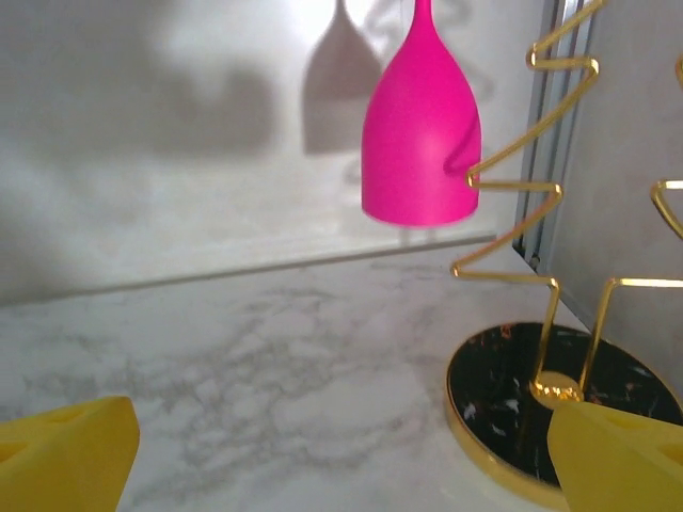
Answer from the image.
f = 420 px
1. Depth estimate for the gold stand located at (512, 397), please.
11.9 inches
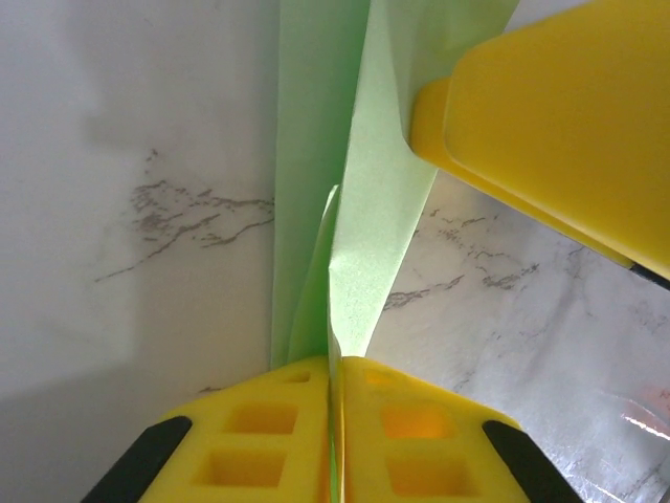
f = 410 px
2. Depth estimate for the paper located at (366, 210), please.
3.5 inches
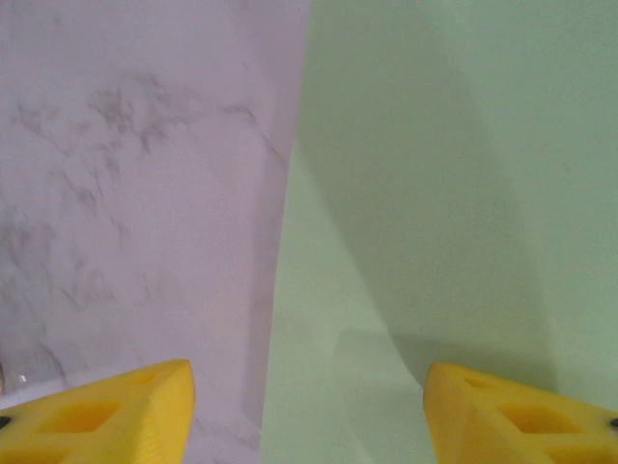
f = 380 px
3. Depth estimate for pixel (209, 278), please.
5.9 inches
